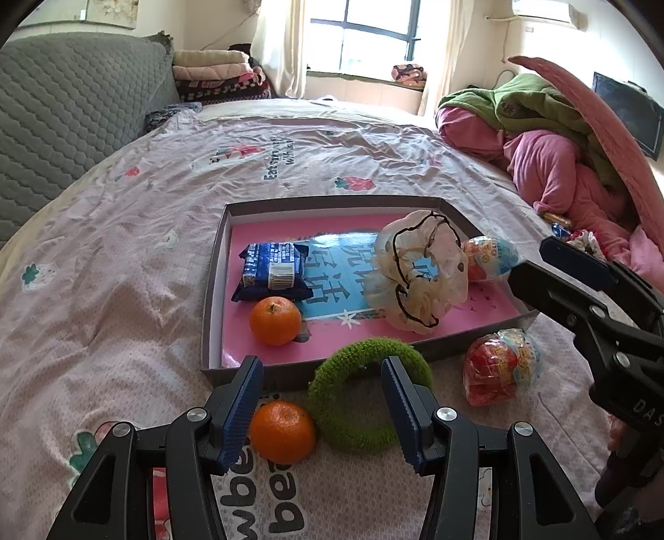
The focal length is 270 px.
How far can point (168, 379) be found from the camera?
16.0cm

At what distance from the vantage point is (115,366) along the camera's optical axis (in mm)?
154

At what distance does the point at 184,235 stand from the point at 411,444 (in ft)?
1.029

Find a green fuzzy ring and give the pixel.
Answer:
(354, 430)

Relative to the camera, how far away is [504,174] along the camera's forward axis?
712mm

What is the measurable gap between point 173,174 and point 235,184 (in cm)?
14.1

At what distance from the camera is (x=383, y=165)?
1.783 feet

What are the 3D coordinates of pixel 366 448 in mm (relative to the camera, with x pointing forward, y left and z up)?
(131, -21, -103)

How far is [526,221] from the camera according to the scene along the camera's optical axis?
1.357 ft

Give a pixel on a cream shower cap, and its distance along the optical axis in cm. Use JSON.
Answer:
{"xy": [421, 278], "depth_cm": 21.9}

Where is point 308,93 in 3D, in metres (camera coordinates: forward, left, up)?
(2.327, 0.218, 1.798)

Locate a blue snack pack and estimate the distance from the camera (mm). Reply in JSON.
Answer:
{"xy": [273, 271], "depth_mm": 225}

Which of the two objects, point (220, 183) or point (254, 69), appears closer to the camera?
point (220, 183)

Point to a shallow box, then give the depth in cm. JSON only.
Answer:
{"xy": [215, 289], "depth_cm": 21.5}

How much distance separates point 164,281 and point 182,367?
10.4 centimetres

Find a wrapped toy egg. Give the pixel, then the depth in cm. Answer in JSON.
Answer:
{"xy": [489, 258], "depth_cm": 23.4}

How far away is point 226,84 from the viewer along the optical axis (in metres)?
1.365

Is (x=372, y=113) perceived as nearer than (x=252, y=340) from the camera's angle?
No

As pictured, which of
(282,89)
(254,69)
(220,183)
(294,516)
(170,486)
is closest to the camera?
(170,486)

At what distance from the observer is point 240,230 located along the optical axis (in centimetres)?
31.2

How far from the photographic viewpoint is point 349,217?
0.350 m

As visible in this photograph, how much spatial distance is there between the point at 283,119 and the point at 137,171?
49.1cm
